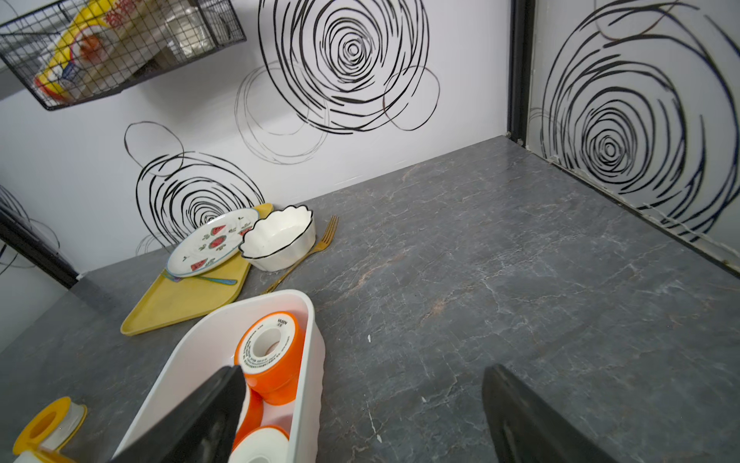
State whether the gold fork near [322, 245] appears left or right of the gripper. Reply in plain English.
Looks like left.

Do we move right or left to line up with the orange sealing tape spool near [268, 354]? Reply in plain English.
Looks like left.

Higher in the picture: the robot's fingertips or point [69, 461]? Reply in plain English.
The robot's fingertips are higher in the picture.

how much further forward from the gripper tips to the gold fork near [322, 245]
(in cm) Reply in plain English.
Approximately 33.4cm.

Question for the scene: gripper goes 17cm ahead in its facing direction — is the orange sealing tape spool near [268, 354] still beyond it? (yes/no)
No.

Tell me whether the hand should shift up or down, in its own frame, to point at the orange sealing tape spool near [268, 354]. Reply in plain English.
It's down in the gripper's frame.

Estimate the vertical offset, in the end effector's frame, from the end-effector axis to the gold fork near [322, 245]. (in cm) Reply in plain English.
Go 13.7cm down.

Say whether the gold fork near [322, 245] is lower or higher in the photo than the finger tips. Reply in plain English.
In the photo, the gold fork near [322, 245] appears higher than the finger tips.

